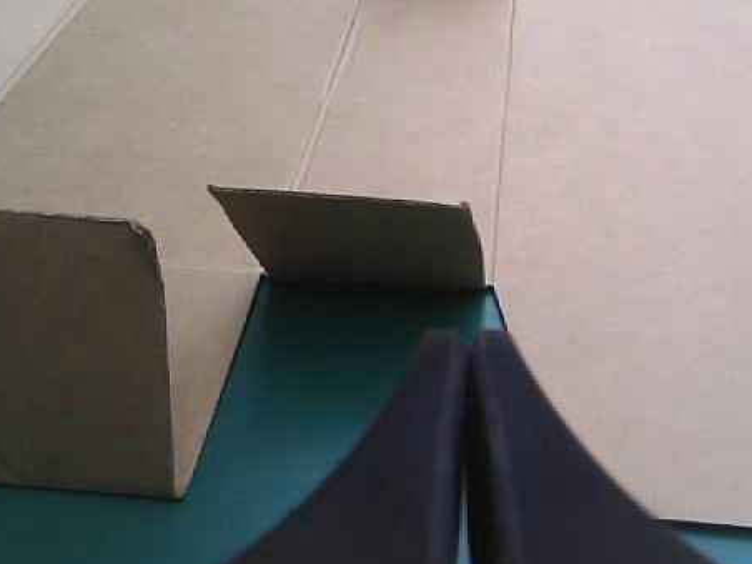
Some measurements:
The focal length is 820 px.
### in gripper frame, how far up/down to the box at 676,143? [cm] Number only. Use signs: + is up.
-6.4

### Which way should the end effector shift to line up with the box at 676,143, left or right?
right

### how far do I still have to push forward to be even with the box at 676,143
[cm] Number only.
30.4

